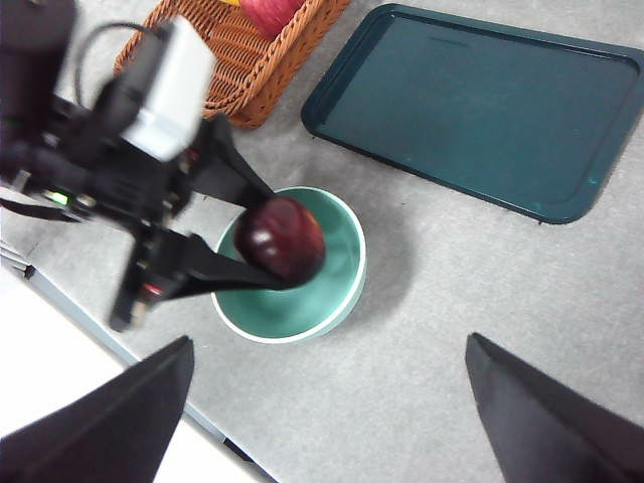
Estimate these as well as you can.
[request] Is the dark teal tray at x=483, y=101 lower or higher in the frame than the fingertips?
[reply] higher
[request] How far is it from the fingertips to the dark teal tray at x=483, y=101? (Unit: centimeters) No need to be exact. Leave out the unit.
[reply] 33
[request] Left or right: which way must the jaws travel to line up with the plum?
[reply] left
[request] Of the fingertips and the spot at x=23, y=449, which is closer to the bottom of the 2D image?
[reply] the spot at x=23, y=449
